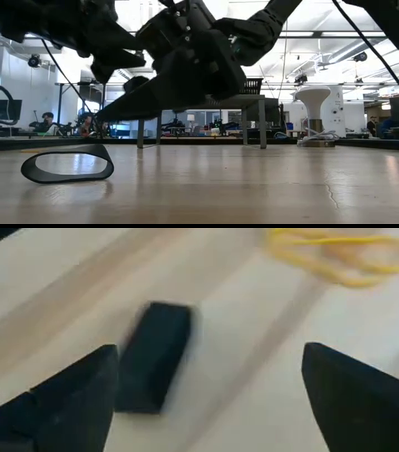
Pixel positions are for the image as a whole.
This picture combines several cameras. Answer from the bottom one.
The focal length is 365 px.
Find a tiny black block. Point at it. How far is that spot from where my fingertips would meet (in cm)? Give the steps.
Where the fingertips would meet: at (218, 364), depth ≈ 10.9 cm
Tiny black block: at (154, 358), depth ≈ 14.4 cm
Forward = object depth − fingertip depth = 14.4 − 10.9 = 3.5 cm
Right of the fingertips ≈ -2.2 cm
Down from the fingertips ≈ 0.3 cm
Total distance = √(forward² + right² + down²) = √(3.5² + (-2.2)² + 0.3²) = 4.1 cm
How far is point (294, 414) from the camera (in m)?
0.148
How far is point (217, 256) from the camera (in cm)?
21.4
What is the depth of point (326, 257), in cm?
20.6
